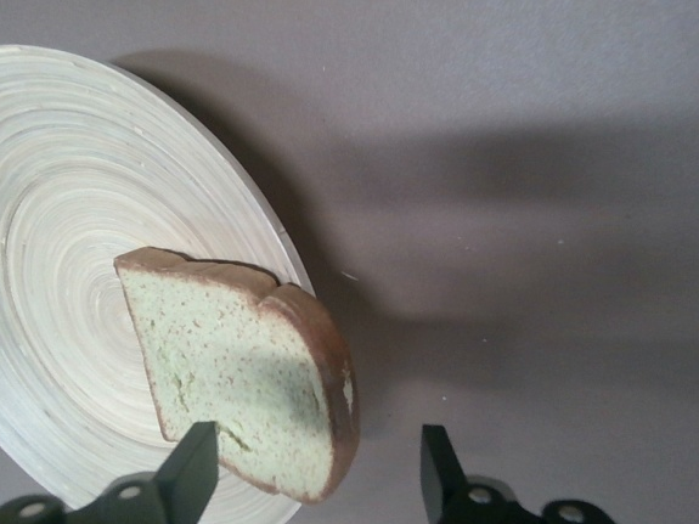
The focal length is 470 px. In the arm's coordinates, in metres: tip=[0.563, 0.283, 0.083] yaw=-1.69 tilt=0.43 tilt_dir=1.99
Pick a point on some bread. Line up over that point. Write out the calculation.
Bread: pixel (246, 368)
Where the gripper would land: (348, 405)
Gap right in the picture ≈ -0.051 m
Gap up in the picture ≈ 0.002 m
Picture right, in the arm's axes = (cos(yaw), sin(yaw)) = (cos(-1.69), sin(-1.69)) = (-0.119, -0.993)
Picture up, in the arm's axes = (-sin(yaw), cos(yaw)) = (0.993, -0.119)
Move = gap right × picture right + gap up × picture up = -0.051 × (-0.119, -0.993) + 0.002 × (0.993, -0.119) = (0.008, 0.050) m
Target = tip + move = (0.563, 0.283) + (0.008, 0.050) = (0.571, 0.333) m
Length of the move = √(0.008² + 0.050²) = 0.051 m
Lined up before the move (within 0.02 m)? 0.051 ≥ 0.02, so no
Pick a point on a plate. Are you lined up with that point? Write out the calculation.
Plate: pixel (48, 198)
Where the gripper would land: (348, 405)
Gap right in the picture ≈ -0.202 m
Gap up in the picture ≈ 0.064 m
Picture right, in the arm's axes = (cos(yaw), sin(yaw)) = (cos(-1.69), sin(-1.69)) = (-0.119, -0.993)
Picture up, in the arm's axes = (-sin(yaw), cos(yaw)) = (0.993, -0.119)
Move = gap right × picture right + gap up × picture up = -0.202 × (-0.119, -0.993) + 0.064 × (0.993, -0.119) = (0.088, 0.193) m
Target = tip + move = (0.563, 0.283) + (0.088, 0.193) = (0.651, 0.476) m
Length of the move = √(0.088² + 0.193²) = 0.212 m
Lined up (within 0.02 m)? 0.212 ≥ 0.02, so no
